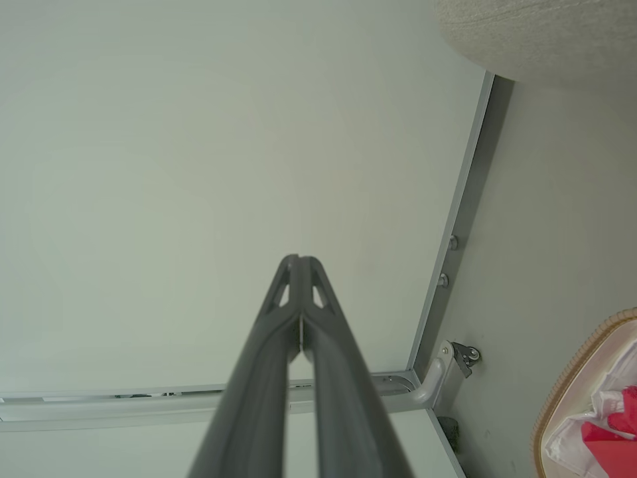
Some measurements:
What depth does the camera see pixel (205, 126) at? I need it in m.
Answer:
Around 0.580 meters
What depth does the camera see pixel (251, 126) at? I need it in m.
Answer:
Around 0.597 meters
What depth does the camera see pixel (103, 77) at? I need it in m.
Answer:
Around 0.509 meters
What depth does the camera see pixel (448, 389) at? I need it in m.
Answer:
Around 0.901 meters
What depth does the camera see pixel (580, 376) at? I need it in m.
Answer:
Around 0.386 meters
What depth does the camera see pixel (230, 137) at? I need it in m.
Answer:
Around 0.598 meters
